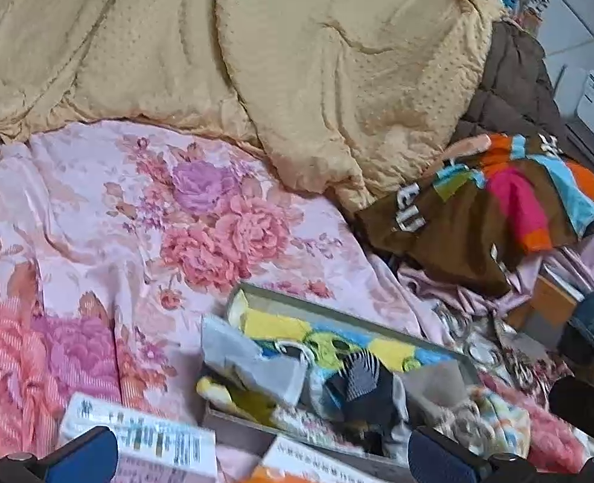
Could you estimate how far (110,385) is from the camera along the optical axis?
34.5 centimetres

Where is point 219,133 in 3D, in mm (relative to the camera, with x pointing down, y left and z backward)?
(-212, 145, -850)

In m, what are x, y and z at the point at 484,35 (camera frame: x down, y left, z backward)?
(-0.501, -0.439, -0.922)

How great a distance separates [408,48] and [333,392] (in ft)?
3.001

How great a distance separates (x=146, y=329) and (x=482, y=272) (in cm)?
55.2

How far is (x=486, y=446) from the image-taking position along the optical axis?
0.378m

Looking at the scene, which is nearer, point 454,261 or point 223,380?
point 223,380

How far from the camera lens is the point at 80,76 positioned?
29.57 inches

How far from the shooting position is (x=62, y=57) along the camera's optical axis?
0.768 meters

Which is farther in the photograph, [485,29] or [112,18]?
[485,29]

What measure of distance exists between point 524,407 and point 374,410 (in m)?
0.263

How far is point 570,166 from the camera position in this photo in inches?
32.47

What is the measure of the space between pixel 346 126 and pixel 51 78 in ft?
2.136

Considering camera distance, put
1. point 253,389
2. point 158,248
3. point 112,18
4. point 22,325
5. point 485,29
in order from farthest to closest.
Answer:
point 485,29
point 112,18
point 158,248
point 253,389
point 22,325

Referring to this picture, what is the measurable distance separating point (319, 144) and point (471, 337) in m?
0.462

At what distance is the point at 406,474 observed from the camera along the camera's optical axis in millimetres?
364

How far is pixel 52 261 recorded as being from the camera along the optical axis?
462mm

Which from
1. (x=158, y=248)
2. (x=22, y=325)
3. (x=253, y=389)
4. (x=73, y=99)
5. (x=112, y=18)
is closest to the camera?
(x=22, y=325)

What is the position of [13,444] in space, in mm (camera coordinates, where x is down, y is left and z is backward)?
(116, 171, -212)

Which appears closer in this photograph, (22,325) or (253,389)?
(22,325)

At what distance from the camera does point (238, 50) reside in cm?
94.2

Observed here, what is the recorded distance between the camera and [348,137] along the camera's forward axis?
1.025 m

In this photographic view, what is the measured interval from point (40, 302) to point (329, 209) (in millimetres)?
618
